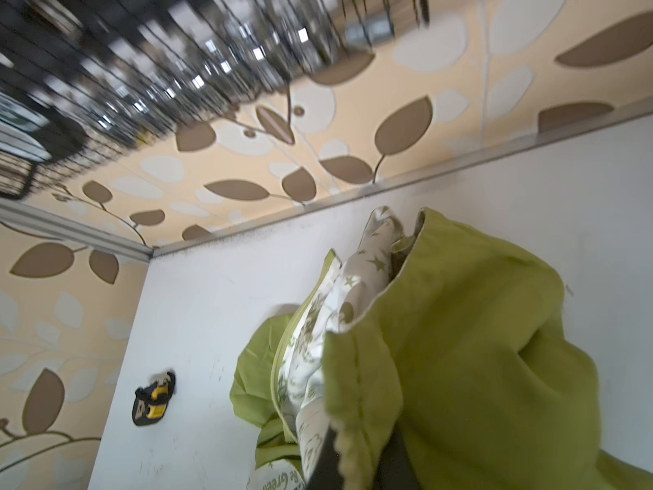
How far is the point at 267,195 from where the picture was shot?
0.575 metres

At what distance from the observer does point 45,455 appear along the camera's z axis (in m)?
0.642

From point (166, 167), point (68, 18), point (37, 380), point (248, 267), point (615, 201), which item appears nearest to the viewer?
point (68, 18)

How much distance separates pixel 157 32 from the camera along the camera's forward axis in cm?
15.1

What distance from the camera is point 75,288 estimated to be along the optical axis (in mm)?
723

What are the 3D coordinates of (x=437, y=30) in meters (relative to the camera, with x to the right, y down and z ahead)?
(0.122, -0.221, 0.283)

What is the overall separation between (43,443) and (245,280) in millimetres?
506

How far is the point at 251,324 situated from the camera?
1.771ft

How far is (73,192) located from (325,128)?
0.520 metres

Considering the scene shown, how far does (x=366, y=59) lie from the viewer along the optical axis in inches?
12.48

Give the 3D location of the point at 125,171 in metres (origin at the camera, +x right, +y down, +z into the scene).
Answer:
(-0.346, -0.122, 0.528)

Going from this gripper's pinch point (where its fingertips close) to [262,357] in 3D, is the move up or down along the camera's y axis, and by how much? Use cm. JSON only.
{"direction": "down", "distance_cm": 10.1}

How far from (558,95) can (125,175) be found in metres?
0.705

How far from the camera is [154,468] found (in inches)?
21.59

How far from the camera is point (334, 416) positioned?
71mm

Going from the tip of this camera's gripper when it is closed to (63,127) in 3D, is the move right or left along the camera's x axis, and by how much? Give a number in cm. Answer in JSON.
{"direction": "left", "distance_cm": 19.7}

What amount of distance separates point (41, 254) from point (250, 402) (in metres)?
0.607

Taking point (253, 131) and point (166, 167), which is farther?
point (166, 167)

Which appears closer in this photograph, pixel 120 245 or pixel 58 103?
pixel 58 103

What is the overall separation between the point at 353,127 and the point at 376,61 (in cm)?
9.8

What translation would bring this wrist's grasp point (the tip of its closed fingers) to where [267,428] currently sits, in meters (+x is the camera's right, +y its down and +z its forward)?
(-0.089, 0.185, 0.296)

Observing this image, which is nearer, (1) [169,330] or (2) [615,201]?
(2) [615,201]

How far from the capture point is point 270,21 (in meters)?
0.137

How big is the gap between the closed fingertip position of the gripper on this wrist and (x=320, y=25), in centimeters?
15.6

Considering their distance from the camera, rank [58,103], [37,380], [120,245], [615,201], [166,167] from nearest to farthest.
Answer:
[58,103] → [615,201] → [166,167] → [37,380] → [120,245]

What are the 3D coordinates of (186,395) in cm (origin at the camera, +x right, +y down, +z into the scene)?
(-25.9, 26.7, 56.6)

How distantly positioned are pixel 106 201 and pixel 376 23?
2.228 ft
